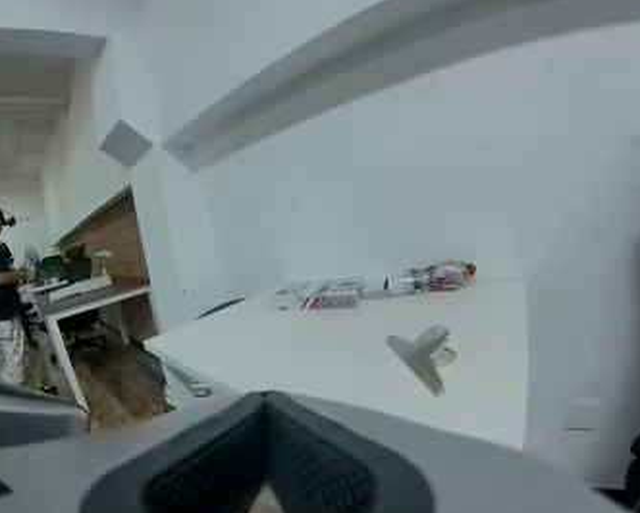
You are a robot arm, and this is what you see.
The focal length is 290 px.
Relative to the camera, the spot at pixel [93, 216] sits at a depth of 239 centimeters.
Relative to the camera, the spot at pixel [455, 292] sits at a depth of 72 centimeters.
Relative to the camera, the spot at pixel [241, 195] sits at a depth of 119 centimeters.
Relative to the camera, the spot at pixel [303, 149] sits at a depth of 97 centimeters.
